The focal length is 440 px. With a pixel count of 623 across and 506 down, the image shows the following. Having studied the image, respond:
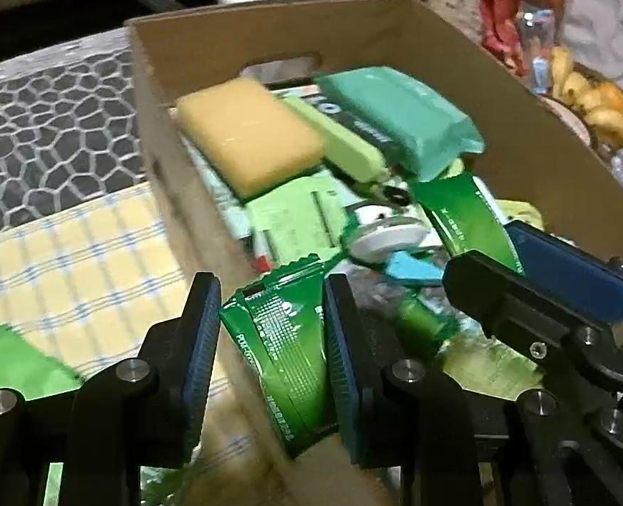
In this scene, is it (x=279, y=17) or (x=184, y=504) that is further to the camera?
(x=279, y=17)

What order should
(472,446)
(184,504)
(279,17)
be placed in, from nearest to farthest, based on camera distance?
(472,446) → (184,504) → (279,17)

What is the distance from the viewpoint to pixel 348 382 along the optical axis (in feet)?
0.280

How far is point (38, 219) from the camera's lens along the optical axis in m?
0.331

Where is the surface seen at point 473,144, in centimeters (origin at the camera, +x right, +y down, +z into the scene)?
(14.3, -9.0, 36.1)

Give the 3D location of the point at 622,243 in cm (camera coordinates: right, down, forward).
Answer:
(23.9, 0.5, 27.9)

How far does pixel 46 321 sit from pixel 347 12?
362mm

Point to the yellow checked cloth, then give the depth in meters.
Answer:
(44, 256), 0.314 meters

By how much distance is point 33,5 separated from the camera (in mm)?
717

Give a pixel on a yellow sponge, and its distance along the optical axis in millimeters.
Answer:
[247,132], 301 millimeters

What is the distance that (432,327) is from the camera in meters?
0.154

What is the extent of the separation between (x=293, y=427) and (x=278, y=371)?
0.055 feet

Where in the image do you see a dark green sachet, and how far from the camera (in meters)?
(284, 349), 0.119 meters

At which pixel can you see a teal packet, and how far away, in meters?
(398, 113), 0.335 meters

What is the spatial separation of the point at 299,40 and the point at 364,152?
13.2 centimetres

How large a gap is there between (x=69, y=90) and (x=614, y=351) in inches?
20.80

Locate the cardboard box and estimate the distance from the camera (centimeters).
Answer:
(195,185), 20.6 centimeters

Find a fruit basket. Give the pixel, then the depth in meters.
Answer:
(594, 107), 0.448 meters

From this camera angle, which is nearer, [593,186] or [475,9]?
[593,186]

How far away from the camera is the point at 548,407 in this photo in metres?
0.074

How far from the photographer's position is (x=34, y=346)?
0.901 ft

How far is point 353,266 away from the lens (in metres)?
0.289

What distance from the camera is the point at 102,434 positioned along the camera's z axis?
6.4 centimetres
